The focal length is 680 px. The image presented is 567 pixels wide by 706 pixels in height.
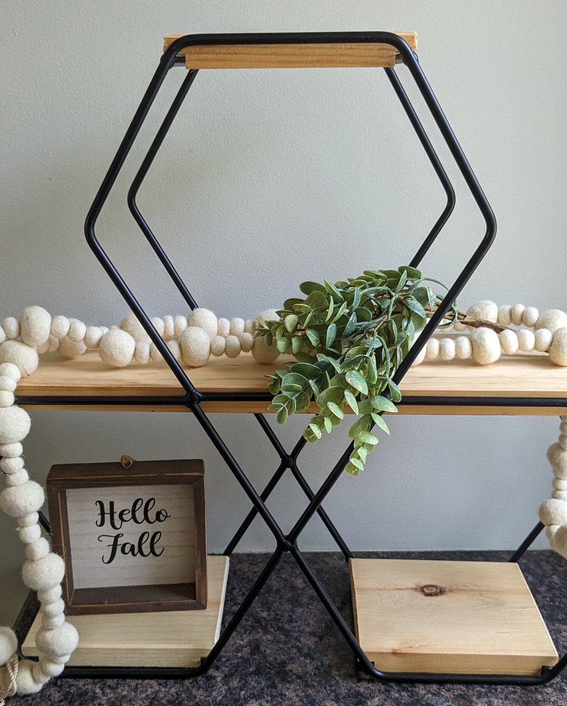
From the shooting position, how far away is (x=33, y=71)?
2.64 feet

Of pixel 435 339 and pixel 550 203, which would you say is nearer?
pixel 435 339

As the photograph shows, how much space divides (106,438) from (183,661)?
320 millimetres

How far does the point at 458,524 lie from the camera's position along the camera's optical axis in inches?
39.0

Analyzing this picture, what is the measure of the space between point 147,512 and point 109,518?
0.14 feet

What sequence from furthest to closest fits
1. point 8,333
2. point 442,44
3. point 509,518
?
point 509,518
point 442,44
point 8,333

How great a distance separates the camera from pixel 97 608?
2.51 ft

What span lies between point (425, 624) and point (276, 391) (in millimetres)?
357

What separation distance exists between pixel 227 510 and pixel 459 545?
344 mm

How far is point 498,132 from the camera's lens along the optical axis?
84 cm

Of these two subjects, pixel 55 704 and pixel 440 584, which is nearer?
pixel 55 704

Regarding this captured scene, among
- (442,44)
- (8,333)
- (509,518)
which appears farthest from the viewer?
(509,518)

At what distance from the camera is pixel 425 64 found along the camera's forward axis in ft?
2.68

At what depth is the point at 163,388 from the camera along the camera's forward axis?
2.17 feet

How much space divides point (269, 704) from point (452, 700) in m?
0.19

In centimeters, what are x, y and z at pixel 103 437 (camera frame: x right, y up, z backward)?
(-25, -12, -94)

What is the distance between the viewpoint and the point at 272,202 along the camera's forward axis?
86cm

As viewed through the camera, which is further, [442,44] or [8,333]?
[442,44]

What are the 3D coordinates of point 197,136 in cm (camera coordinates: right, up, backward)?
(-10, 26, -83)

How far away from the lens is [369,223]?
866 millimetres

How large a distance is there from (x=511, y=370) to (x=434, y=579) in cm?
31

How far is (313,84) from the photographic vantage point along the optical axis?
2.70ft

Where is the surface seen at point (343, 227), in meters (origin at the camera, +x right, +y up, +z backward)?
(0.08, 0.16, -0.87)
